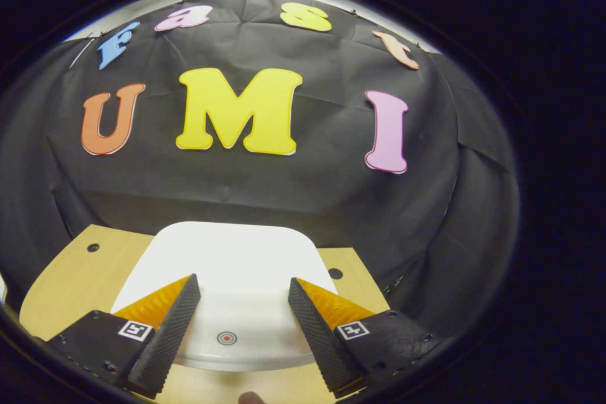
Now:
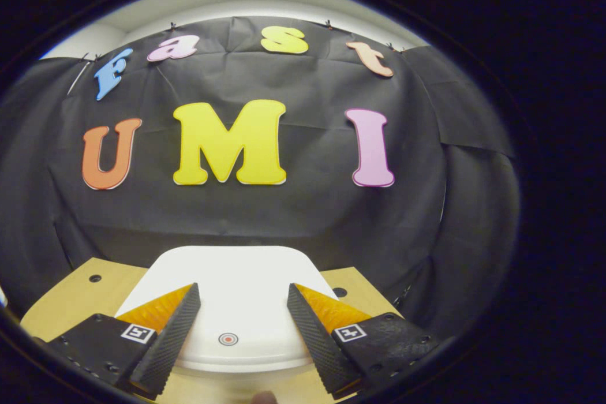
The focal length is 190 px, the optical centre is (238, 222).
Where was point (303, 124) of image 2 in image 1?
[320, 98]
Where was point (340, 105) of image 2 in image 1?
[361, 84]
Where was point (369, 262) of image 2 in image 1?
[367, 246]
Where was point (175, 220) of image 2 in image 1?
[176, 185]
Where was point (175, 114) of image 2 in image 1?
[181, 79]
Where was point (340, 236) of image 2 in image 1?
[343, 216]
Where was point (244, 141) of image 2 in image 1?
[255, 107]
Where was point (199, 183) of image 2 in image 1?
[204, 148]
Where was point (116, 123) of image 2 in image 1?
[118, 89]
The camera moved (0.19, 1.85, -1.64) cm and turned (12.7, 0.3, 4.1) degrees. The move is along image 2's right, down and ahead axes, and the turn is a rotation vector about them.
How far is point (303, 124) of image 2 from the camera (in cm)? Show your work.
In image 1: (320, 98)
Lens distortion: too large to triangulate
Depth by eye: about 44.7 cm
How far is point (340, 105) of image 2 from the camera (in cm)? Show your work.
In image 1: (361, 84)
Lens distortion: too large to triangulate
Depth by eye: about 41.0 cm
